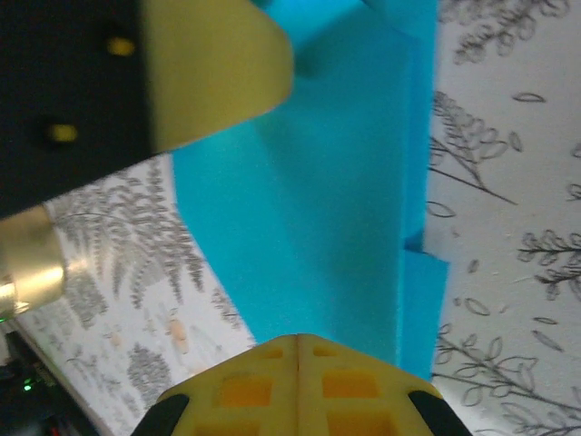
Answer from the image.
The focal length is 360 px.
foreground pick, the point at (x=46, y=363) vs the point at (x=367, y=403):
point at (x=367, y=403)
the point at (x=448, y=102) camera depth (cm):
7
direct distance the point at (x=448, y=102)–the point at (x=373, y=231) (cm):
3
